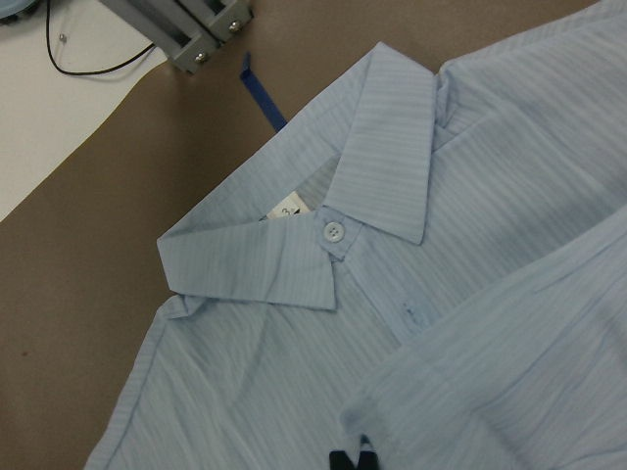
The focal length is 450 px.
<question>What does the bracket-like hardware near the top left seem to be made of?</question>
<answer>It seems to be made of grey metal.</answer>
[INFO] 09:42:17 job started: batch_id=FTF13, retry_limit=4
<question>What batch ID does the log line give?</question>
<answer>FTF13</answer>
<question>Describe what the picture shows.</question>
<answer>A light blue striped button-up shirt is lying on a brown surface, with grey metal hardware and a black cable near the top left.</answer>
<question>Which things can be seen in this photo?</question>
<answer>A light blue shirt, a brown surface, a dark blue strip, a thin black cable and some grey metal hardware.</answer>
<question>Depth to the surface at (139,153), please.</question>
<answer>Close to 0.348m.</answer>
<question>distance from camera to the collar near (387,147)?</question>
<answer>Estimated at 0.273m.</answer>
